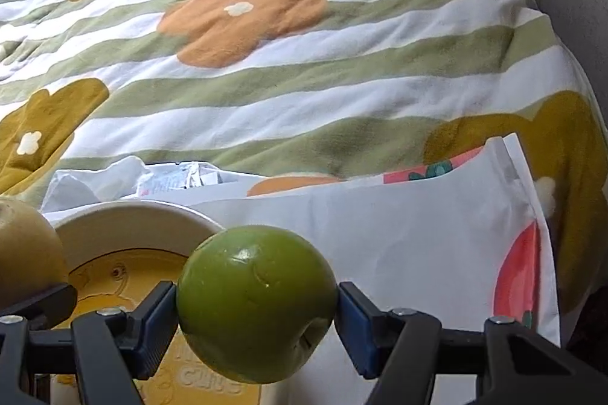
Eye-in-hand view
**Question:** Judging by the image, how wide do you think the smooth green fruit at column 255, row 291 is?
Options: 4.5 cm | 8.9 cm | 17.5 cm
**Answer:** 4.5 cm

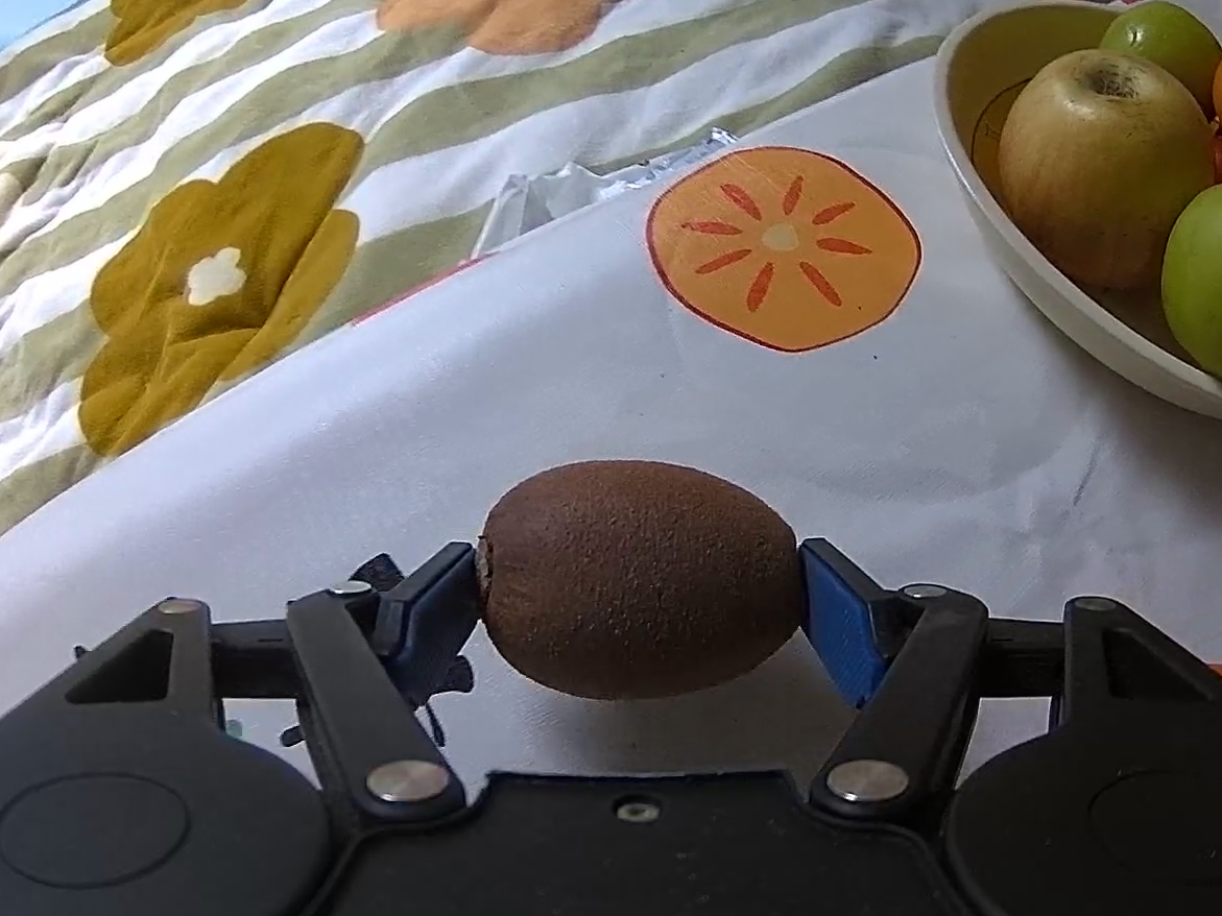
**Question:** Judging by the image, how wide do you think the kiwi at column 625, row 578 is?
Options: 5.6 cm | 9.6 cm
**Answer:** 5.6 cm

